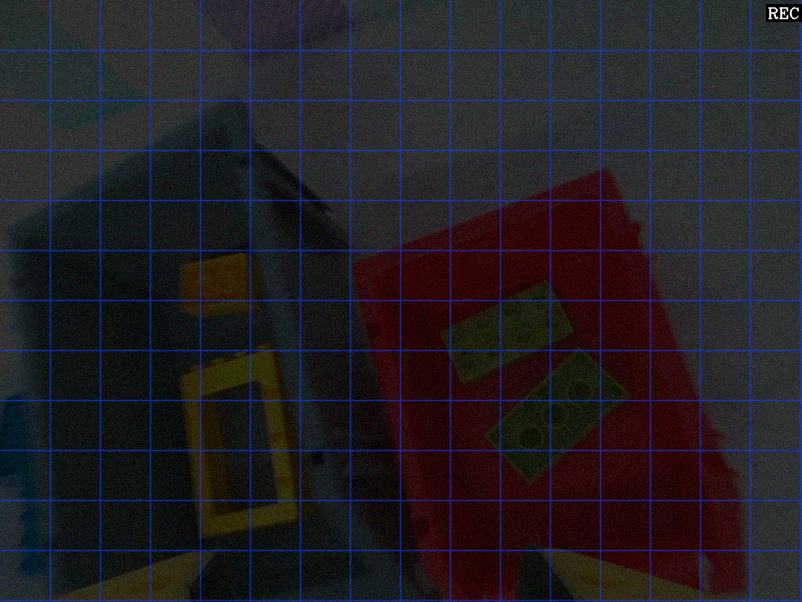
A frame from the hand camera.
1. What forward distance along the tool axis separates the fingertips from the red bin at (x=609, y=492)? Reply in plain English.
Around 6 inches to go.
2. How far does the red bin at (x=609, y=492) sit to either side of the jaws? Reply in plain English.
Maybe 5 inches right.
